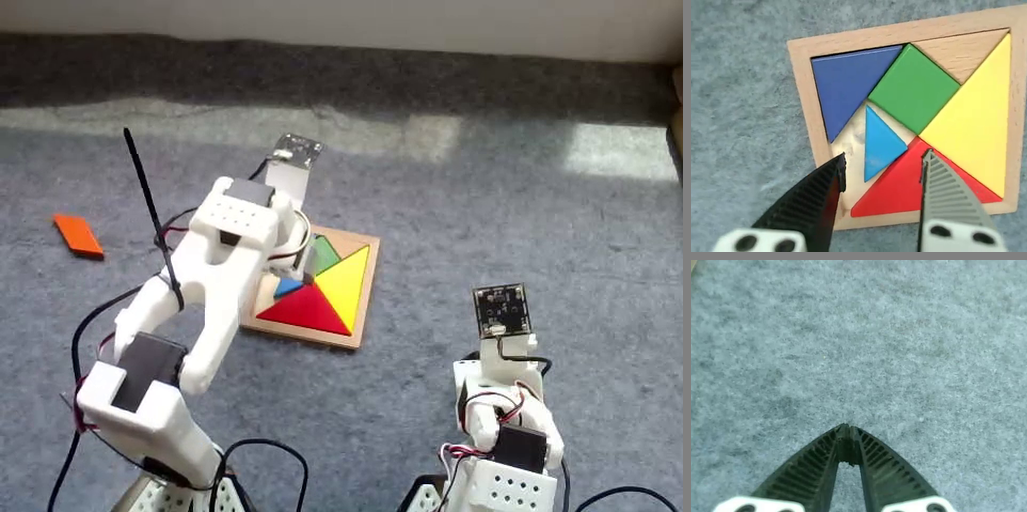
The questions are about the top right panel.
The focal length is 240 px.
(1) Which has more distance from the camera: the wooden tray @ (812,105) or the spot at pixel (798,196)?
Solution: The wooden tray @ (812,105).
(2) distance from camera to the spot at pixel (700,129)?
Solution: 14.5 cm.
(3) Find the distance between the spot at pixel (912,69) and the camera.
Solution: 12.3 cm.
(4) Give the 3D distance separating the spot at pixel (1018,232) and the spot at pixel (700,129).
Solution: 22.1 cm.
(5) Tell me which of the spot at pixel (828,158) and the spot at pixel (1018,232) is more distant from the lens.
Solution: The spot at pixel (1018,232).
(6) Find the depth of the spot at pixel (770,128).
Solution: 14.4 cm.
